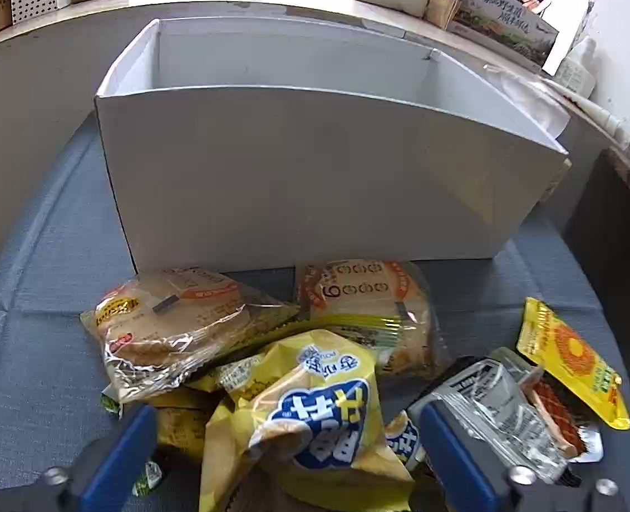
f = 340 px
The open white cardboard box at 308,173 lies at a distance from the spot at 198,428 of about 128 mm.
Taking the spot at 277,436 as the reference, the spot at 64,187 is farther away by 148 mm.
Looking at the open white cardboard box at 308,173 and the spot at 472,89, what sits nearer the lens is the open white cardboard box at 308,173.
